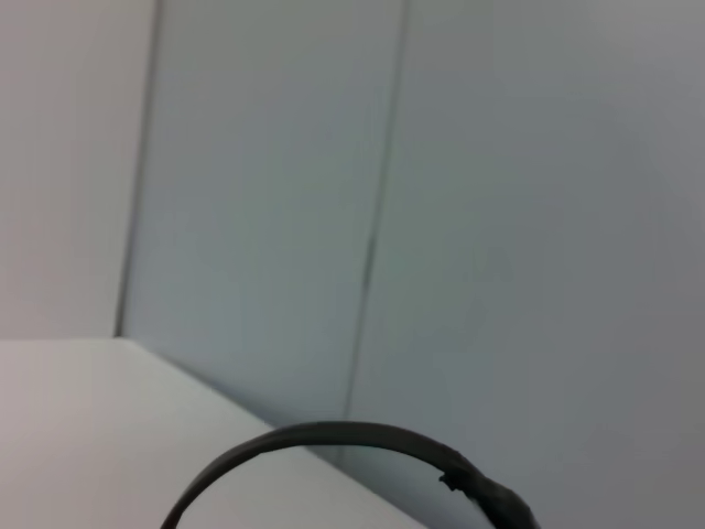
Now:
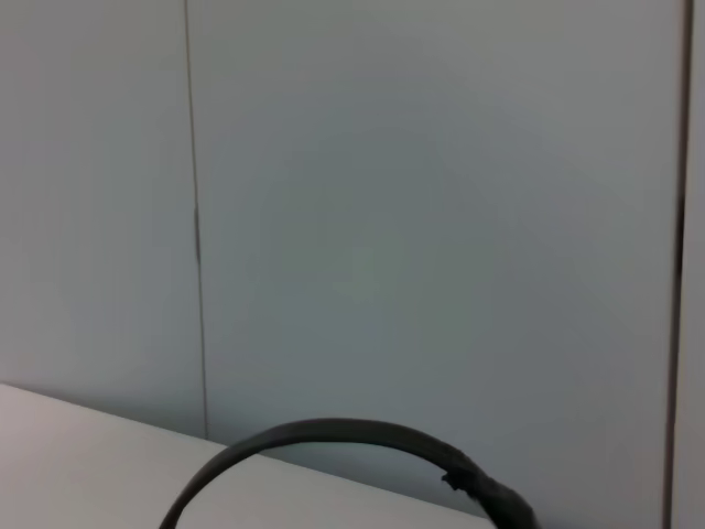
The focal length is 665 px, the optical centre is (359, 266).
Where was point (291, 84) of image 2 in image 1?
[506, 132]
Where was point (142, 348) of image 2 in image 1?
[294, 361]
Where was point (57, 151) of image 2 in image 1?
[258, 154]
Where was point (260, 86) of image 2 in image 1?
[472, 128]
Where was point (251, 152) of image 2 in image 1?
[447, 193]
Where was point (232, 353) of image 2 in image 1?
[381, 390]
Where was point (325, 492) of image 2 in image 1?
out of view
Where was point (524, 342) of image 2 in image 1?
out of view
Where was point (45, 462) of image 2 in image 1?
[186, 453]
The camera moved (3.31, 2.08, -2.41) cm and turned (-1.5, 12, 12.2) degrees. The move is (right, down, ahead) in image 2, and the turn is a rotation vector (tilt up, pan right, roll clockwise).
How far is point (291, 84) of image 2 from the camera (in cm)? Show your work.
Match in image 1: (506, 132)
Lens distortion: small
With the camera's turn undone = (506, 132) rotated by (1.5, -12, -12.2) degrees = (333, 104)
Parallax in x = 333 - 291 = 42 px
Pixels from centre = 333 - 359 = -26 px
Depth = (focal length * move right - pixels from centre * move ahead) / parallax = (665 * 3.31 - (-26) * (-2.41)) / 42 = (2201.15 - 62.66) / 42 = 2138.49 / 42 = 50.9 cm
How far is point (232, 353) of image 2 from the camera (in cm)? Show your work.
Match in image 1: (381, 390)
Lens distortion: small
With the camera's turn undone = (381, 390) rotated by (1.5, -12, -12.2) degrees = (266, 381)
Parallax in x = 266 - 232 = 34 px
Pixels from centre = 266 - 359 = -93 px
Depth = (focal length * move right - pixels from centre * move ahead) / parallax = (665 * 3.31 - (-93) * (-2.41)) / 34 = (2201.15 - 224.13) / 34 = 1977.02 / 34 = 58.1 cm
